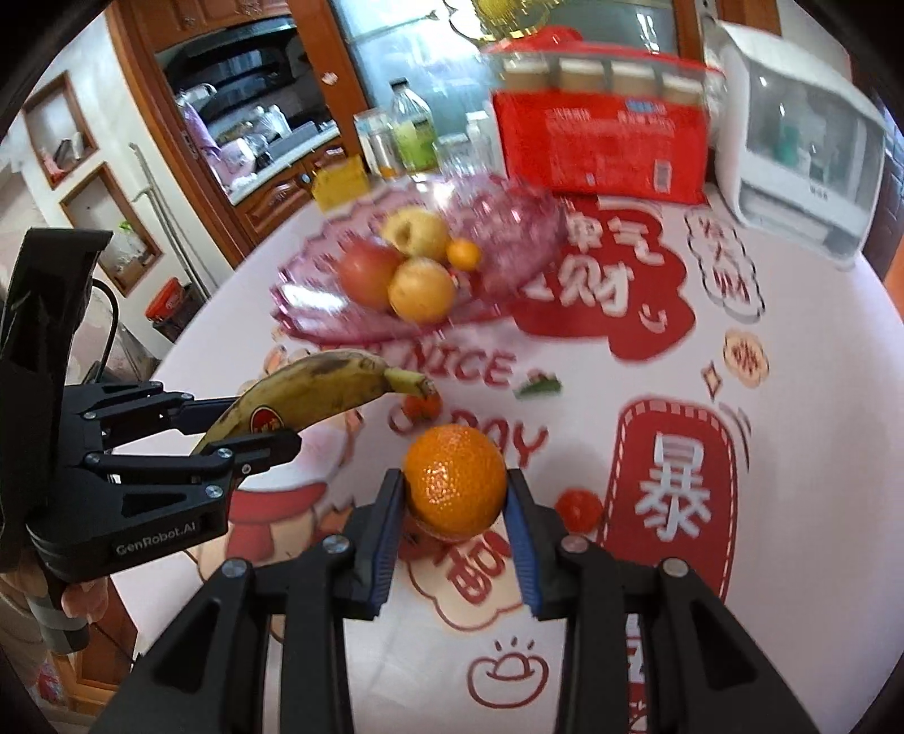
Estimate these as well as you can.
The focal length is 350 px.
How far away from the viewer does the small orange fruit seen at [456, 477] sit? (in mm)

106 mm

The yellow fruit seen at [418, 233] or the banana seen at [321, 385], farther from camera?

The yellow fruit

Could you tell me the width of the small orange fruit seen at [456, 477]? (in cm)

3.3 cm

